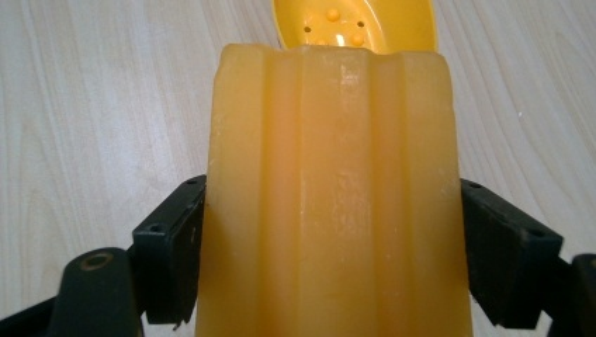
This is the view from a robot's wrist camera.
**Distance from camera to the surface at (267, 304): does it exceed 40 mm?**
yes

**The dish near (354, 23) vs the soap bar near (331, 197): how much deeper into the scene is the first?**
The dish near (354, 23) is farther by 116 mm.

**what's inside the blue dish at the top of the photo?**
the dish is yellow, not blue

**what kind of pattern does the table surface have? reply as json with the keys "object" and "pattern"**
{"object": "table surface", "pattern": "wood grain"}

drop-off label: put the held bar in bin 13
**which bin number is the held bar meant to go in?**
bin 13

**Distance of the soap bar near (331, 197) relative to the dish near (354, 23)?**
Best guess: 154 mm.

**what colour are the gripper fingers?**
black

